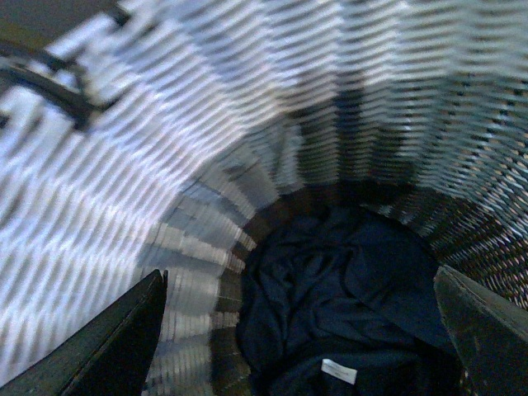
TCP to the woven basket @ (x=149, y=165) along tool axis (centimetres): 12
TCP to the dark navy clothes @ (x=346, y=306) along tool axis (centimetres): 18
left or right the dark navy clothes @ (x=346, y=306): right
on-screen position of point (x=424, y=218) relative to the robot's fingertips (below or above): above
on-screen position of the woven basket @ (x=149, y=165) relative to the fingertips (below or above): above
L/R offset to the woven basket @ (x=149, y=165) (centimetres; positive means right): -8
